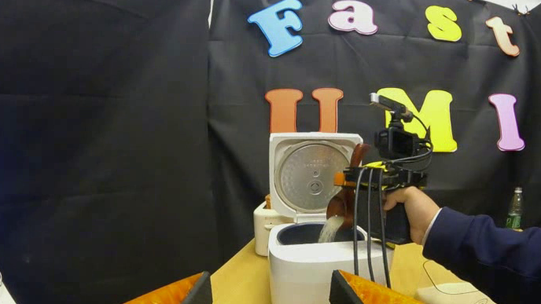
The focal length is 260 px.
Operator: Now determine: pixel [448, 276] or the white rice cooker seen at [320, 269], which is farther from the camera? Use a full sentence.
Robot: Of pixel [448, 276] and the white rice cooker seen at [320, 269], the more distant from the viewpoint is pixel [448, 276].
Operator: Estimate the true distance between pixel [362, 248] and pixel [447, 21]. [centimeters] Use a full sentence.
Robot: The segment joining pixel [362, 248] and pixel [447, 21] has a length of 126.4 cm.
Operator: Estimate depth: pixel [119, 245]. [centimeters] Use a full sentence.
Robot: The picture puts pixel [119, 245] at a depth of 69.8 cm.
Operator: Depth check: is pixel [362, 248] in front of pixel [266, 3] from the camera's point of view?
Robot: Yes
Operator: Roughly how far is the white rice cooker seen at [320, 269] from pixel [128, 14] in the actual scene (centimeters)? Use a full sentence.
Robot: Taking depth into account, the white rice cooker seen at [320, 269] and pixel [128, 14] are 110.6 cm apart.
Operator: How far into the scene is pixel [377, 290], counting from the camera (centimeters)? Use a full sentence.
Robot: The distance between the lens and pixel [377, 290] is 10.5 cm.
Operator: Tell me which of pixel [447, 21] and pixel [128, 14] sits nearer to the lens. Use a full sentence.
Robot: Between pixel [447, 21] and pixel [128, 14], the one that comes first in depth is pixel [128, 14].
